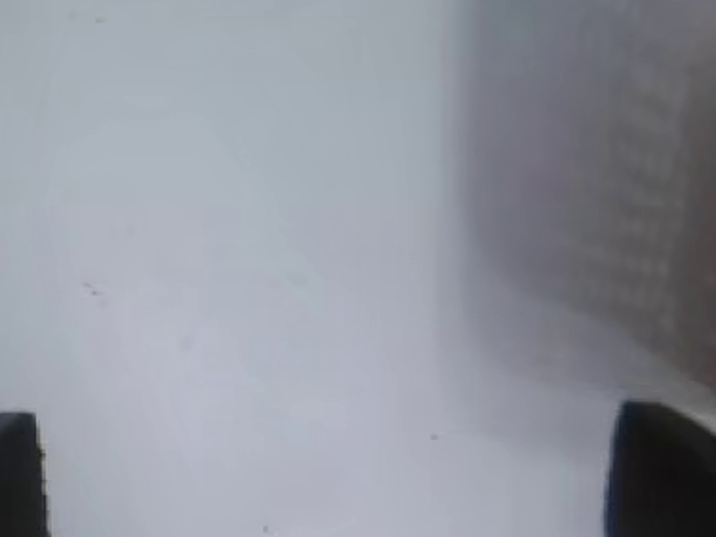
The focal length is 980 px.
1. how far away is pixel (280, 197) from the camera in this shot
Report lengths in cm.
Roughly 29.6 cm.
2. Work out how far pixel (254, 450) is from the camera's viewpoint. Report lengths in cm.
I'd say 31.5 cm.
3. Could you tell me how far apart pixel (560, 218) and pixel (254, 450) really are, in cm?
About 12.2 cm.
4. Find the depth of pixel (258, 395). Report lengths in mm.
Depth: 311 mm.
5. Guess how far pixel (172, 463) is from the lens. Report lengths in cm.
It's 31.4 cm away.
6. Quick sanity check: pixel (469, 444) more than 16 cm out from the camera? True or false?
True.
